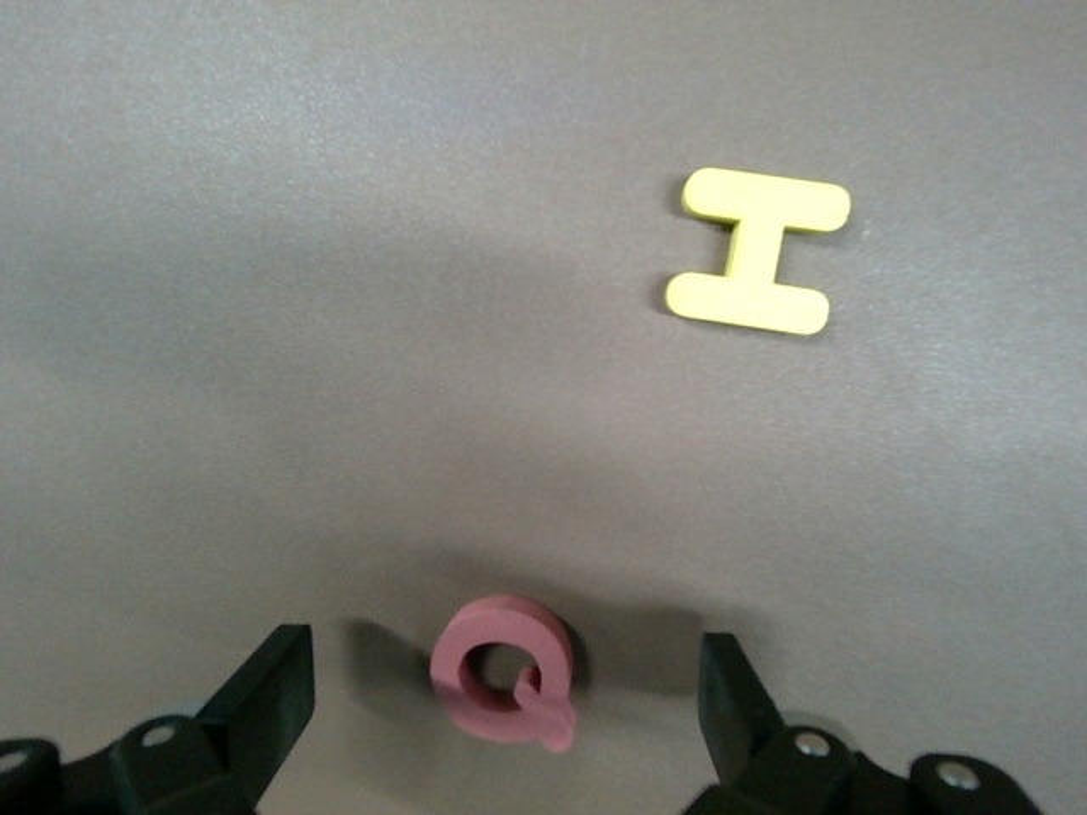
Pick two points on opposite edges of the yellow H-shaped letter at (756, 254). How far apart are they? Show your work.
Actual size ≈ 2.9 cm
Edge pixels: (746, 324), (768, 175)
Apparent size = √((768 − 746)² + (324 − 175)²) = 151 px
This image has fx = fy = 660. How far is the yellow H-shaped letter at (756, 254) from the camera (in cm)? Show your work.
Depth = focal length × actual size ÷ apparent size = 660 × 2.9 ÷ 151 = 12.7 cm
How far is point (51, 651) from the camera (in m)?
0.165
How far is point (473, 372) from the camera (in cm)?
14.5
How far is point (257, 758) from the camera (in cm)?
12.2
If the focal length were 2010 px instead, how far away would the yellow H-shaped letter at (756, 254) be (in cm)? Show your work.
Depth = focal length × actual size ÷ apparent size = 2010 × 2.9 ÷ 151 = 38.6 cm
